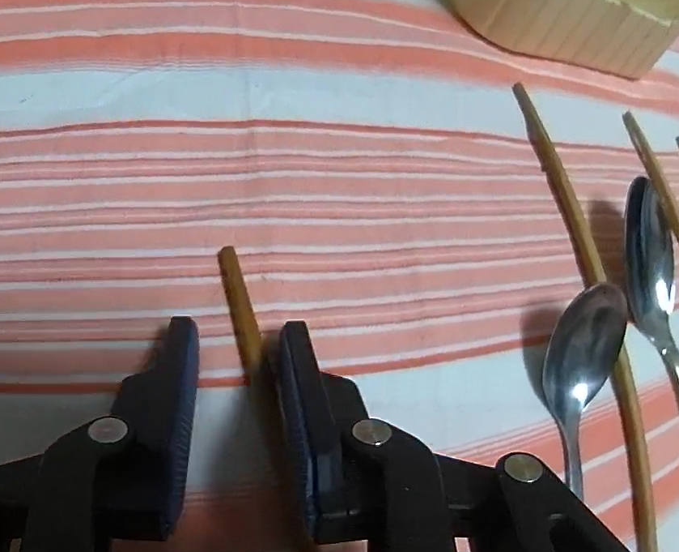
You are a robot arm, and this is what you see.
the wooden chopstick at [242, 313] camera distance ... 130 millimetres
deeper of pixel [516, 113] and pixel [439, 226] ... pixel [516, 113]
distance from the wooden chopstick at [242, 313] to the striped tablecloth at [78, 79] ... 96 millimetres
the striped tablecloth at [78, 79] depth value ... 139 millimetres
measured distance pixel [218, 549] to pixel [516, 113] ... 192 millimetres
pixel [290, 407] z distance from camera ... 101 millimetres
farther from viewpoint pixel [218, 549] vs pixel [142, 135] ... pixel [142, 135]
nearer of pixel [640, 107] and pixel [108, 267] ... pixel [108, 267]
